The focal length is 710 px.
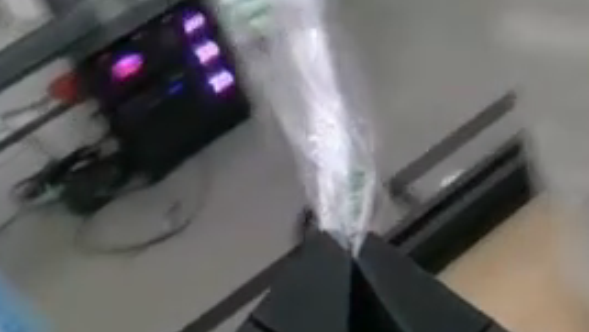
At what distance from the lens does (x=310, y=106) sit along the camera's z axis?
0.357 ft

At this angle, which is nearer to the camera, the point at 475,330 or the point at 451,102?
the point at 475,330

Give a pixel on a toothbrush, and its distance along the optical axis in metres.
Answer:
(275, 16), 0.111 metres

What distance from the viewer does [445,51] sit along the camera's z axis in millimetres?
2302

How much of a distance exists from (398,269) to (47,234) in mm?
2398

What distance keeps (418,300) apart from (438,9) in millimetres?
2613

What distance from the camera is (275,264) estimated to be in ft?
5.745

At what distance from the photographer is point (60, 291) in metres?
2.020

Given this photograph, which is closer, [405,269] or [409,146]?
[405,269]

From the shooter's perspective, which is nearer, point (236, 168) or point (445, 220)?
point (445, 220)

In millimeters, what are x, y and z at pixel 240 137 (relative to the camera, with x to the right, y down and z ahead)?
(-178, -96, 2347)

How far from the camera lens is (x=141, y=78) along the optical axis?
223.5 centimetres

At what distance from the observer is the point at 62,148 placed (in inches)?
106.65

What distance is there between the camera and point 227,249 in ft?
6.156

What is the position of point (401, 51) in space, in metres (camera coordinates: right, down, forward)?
(0.362, -0.391, 2.424)

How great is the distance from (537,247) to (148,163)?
6.912 ft

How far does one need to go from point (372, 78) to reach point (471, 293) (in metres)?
2.099

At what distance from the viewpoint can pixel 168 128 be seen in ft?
7.587
